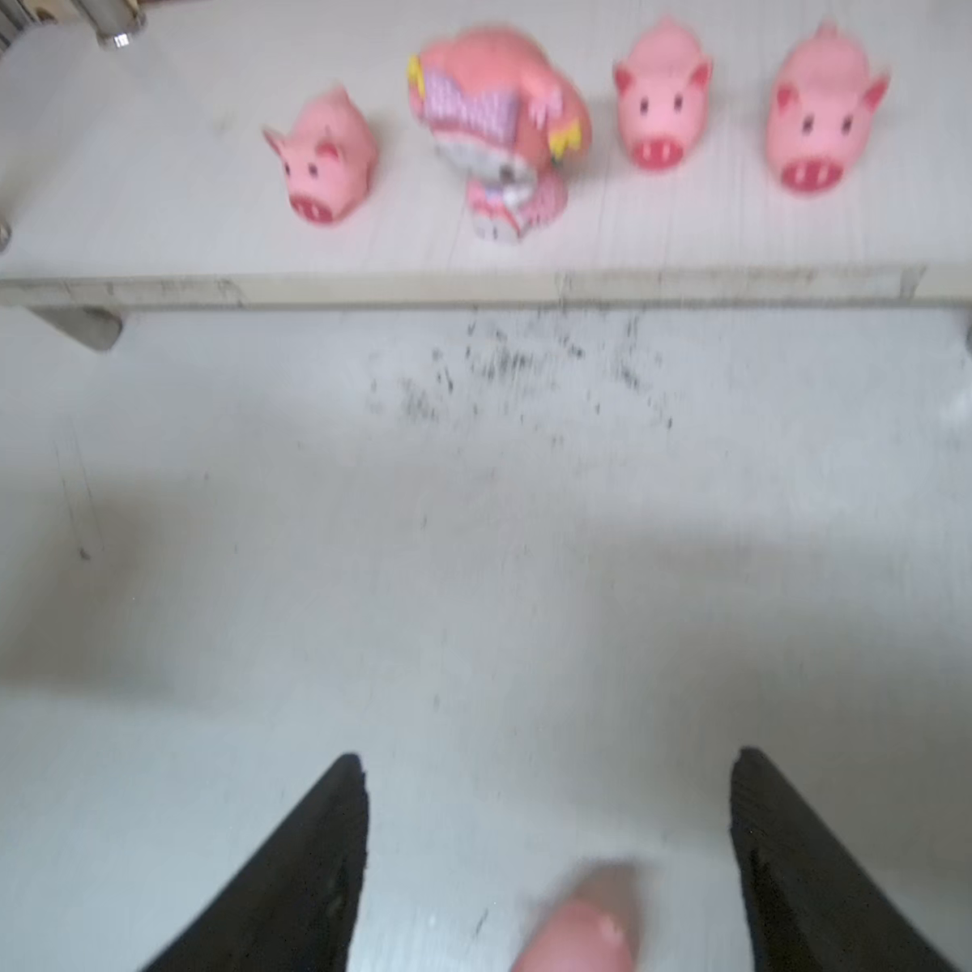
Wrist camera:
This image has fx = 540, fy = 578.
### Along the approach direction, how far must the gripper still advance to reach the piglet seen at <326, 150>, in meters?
Around 0.184 meters to go.

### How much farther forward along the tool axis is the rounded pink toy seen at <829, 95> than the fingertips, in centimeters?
Roughly 14.8 centimeters ahead of the tips.

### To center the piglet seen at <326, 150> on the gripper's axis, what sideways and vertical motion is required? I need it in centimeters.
The sideways and vertical offset from the gripper's axis to the piglet seen at <326, 150> is 8.5 centimeters left and 10.0 centimeters up.

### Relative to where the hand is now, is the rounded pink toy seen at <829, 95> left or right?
Right, I think.

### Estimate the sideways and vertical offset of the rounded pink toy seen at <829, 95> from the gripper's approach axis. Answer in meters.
The gripper should go 0.093 meters right and 0.112 meters up.

